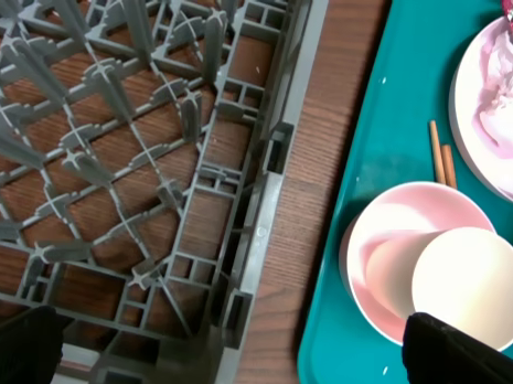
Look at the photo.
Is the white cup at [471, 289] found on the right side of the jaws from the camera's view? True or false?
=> true
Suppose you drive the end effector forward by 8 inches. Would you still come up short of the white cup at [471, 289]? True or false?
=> false
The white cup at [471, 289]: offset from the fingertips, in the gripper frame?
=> right by 5.7 inches, down by 2.8 inches, forward by 3.9 inches
